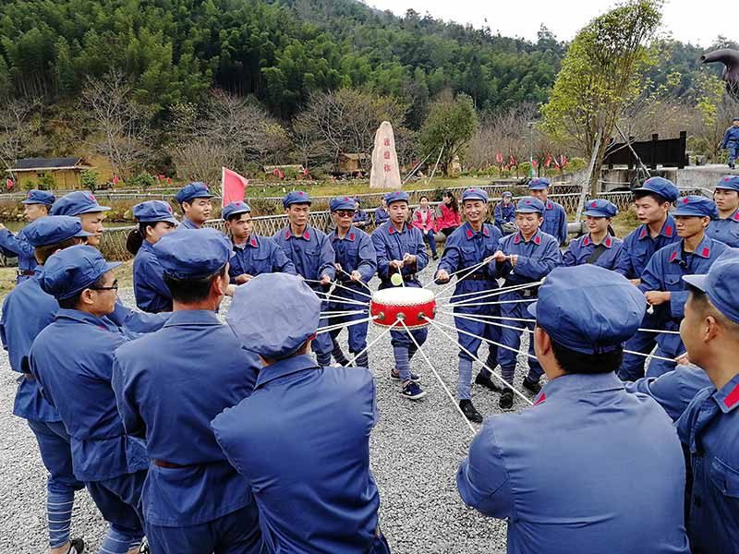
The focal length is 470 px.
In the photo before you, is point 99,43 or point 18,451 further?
point 99,43

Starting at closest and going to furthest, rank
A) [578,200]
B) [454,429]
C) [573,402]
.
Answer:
[573,402] < [454,429] < [578,200]

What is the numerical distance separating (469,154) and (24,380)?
3573cm

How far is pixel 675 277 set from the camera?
11.7ft

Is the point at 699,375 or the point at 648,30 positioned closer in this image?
the point at 699,375

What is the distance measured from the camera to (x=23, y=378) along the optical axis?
8.94ft

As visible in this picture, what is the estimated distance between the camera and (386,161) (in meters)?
20.2

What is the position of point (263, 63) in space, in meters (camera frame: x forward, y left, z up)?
(48.81, 11.03, 22.30)

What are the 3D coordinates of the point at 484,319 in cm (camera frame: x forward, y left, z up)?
(451, -111, -41)

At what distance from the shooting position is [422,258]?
5012mm

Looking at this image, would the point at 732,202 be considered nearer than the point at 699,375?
No

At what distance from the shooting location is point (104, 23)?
46656 mm

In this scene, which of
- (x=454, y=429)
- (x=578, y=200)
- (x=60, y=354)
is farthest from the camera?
(x=578, y=200)

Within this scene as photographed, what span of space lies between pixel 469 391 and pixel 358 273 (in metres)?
1.53

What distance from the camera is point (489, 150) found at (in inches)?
1384

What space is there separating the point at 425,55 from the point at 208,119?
3426 cm

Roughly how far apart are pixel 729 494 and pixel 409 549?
2001mm

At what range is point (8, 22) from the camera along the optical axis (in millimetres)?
46094

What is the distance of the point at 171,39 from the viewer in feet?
158

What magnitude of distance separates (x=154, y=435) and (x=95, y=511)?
6.83 feet

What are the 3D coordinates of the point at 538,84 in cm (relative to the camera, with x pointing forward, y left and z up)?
(5616, -2023, 2311)

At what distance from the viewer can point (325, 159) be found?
36812 mm

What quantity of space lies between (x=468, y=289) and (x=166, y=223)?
9.10 feet
